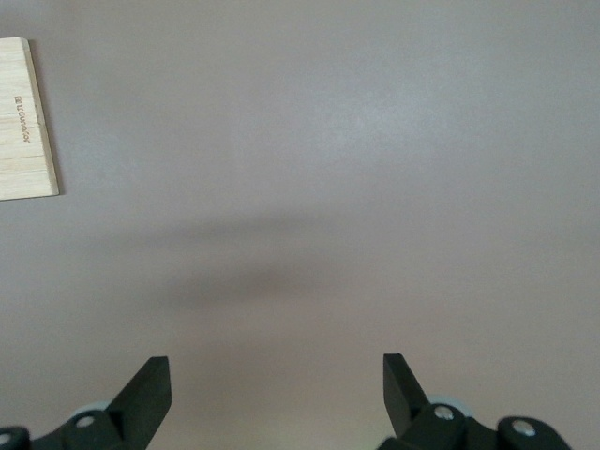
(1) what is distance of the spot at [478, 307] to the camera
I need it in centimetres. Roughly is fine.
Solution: I'd say 59 cm.
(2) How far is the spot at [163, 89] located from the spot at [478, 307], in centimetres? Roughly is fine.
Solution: Looks like 61 cm.
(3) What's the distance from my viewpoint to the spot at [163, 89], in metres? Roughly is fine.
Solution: That's 0.55 m.
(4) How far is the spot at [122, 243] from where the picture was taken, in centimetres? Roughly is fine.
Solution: Approximately 60 cm.
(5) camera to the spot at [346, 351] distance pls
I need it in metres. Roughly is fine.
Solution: Maybe 0.62 m.
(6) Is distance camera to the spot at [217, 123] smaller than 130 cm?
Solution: Yes.
